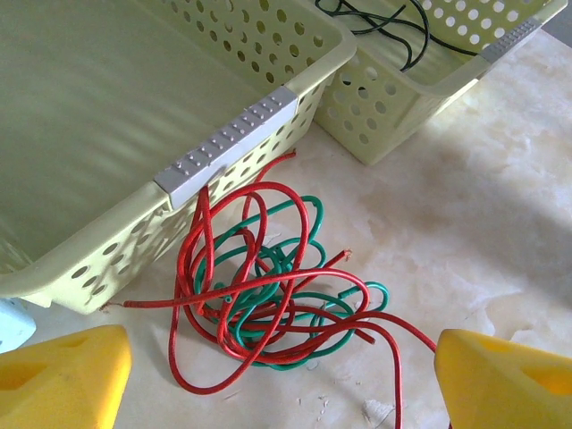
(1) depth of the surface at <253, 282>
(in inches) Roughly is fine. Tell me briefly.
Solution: The estimated depth of the surface at <253, 282> from the camera is 6 in.
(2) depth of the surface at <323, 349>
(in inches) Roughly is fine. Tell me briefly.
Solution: The estimated depth of the surface at <323, 349> from the camera is 8 in.
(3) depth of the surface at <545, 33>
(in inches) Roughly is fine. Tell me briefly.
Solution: The estimated depth of the surface at <545, 33> from the camera is 16 in.
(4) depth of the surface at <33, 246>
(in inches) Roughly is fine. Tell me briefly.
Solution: The estimated depth of the surface at <33, 246> from the camera is 8 in.
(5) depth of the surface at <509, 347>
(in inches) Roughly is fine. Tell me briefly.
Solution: The estimated depth of the surface at <509, 347> from the camera is 3 in.
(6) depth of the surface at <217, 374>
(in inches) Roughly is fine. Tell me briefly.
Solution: The estimated depth of the surface at <217, 374> from the camera is 7 in.
